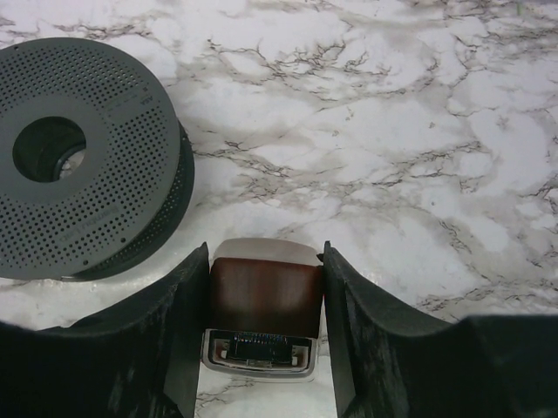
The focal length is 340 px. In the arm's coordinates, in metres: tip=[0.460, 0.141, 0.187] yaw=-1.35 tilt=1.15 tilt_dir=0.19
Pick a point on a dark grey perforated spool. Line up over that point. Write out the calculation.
Dark grey perforated spool: at (98, 219)
Spot straight below the gripper: (267, 256)
Gap right in the image ≈ -0.125 m
Gap up in the image ≈ 0.042 m
Image right, in the arm's axes = (cos(yaw), sin(yaw)) = (cos(-1.35), sin(-1.35)) = (0.219, -0.976)
Image up, in the arm's axes = (-sin(yaw), cos(yaw)) = (0.976, 0.219)
Move = gap right · image right + gap up · image up = -0.125 · (0.219, -0.976) + 0.042 · (0.976, 0.219) = (0.014, 0.131) m
Goal = tip + move = (0.460, 0.141) + (0.014, 0.131) = (0.474, 0.272) m
Length of the move = √(0.014² + 0.131²) = 0.132 m
Lined up before moving (within 0.02 m)? 0.132 ≥ 0.02, so no
